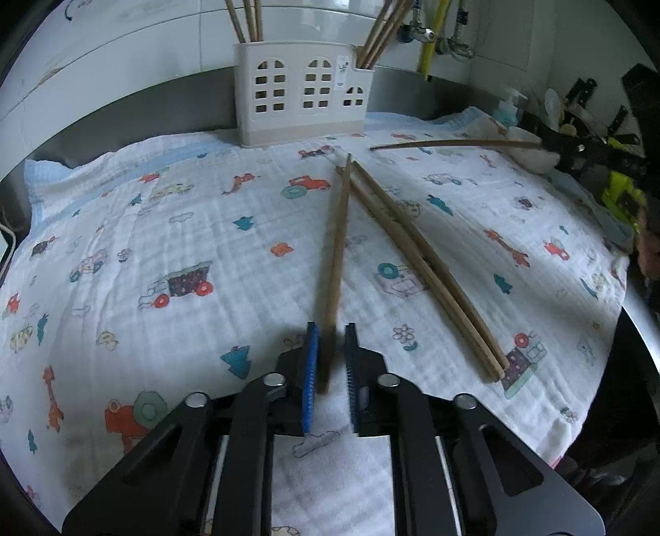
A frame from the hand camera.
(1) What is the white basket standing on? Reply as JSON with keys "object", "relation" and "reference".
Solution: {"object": "white basket", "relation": "on", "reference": "patterned cloth"}
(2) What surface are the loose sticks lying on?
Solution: A white cloth with a colourful print
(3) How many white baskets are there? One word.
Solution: One
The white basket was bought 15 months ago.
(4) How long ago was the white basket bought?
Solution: 15 months ago
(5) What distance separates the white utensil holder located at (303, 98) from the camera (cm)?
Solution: ~27.1 centimeters
